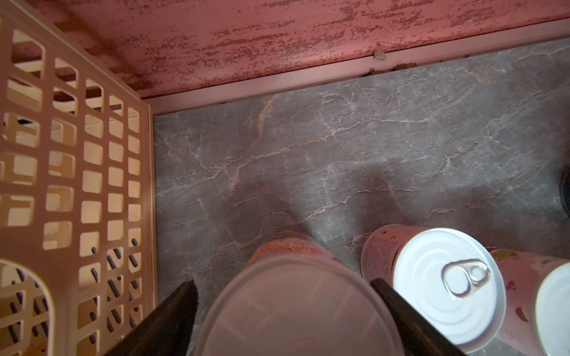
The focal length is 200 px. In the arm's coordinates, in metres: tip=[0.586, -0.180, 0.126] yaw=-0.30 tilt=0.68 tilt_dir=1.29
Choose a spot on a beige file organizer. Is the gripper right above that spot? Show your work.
Beige file organizer: at (78, 236)
Spot straight below the gripper: (285, 254)
Error right in the image: about -0.136 m
Error up in the image: about 0.022 m
Image right, in the arm's axes = (cos(yaw), sin(yaw)) = (cos(-0.30), sin(-0.30)) = (0.955, -0.296)
Image up, in the arm's axes = (-sin(yaw), cos(yaw)) = (0.296, 0.955)
Move = error right * image right + error up * image up = -0.136 * (0.955, -0.296) + 0.022 * (0.296, 0.955) = (-0.123, 0.061) m
New position = tip + move = (0.586, -0.180) + (-0.123, 0.061) = (0.463, -0.119) m
Length of the move = sqrt((-0.123)^2 + 0.061^2) = 0.137 m
Lined up (within 0.02 m)? 0.137 >= 0.02, so no
